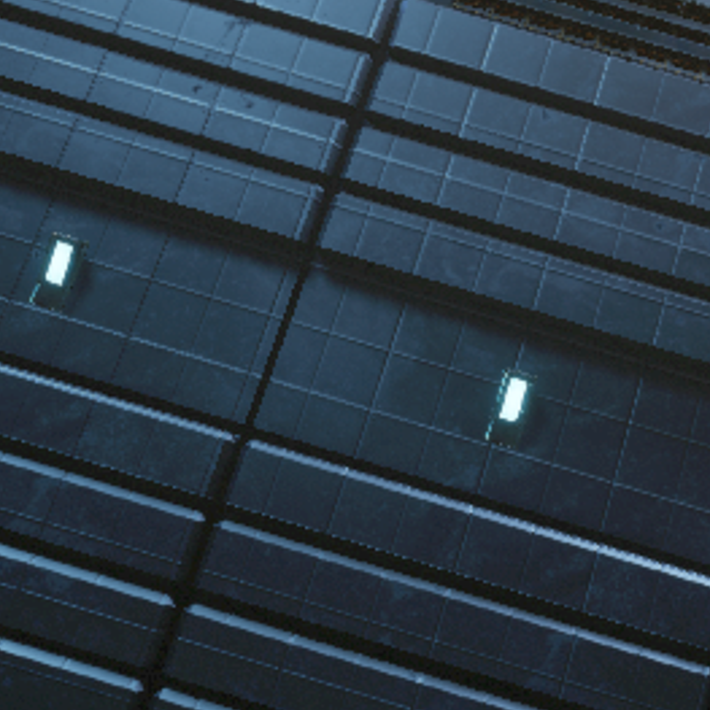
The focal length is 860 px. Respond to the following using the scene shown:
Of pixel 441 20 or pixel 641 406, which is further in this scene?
pixel 441 20

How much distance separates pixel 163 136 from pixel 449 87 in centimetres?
363

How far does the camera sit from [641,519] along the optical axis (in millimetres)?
9730

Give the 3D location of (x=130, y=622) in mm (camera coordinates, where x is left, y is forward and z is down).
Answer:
(2337, 10065, 2914)

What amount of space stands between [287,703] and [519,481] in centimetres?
349

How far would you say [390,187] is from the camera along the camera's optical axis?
35.0 ft

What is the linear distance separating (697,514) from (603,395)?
178cm

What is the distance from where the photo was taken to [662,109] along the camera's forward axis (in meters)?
10.4

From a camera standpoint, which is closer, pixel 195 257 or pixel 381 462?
pixel 381 462

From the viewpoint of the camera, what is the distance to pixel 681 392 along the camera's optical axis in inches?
391

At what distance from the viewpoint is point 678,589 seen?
9.33 m

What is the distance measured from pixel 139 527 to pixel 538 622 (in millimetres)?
4591

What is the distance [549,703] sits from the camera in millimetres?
9493

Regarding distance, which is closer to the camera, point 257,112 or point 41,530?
point 41,530

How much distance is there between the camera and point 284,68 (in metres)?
11.1

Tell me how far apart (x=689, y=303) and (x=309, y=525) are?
5.18 m

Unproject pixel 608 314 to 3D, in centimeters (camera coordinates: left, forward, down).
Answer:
(-309, 1002, -49)

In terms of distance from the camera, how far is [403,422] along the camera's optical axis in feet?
33.8

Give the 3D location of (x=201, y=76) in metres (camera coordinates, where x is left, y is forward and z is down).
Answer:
(1.85, 11.49, -3.56)

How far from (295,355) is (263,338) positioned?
1.45ft

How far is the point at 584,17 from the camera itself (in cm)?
1127
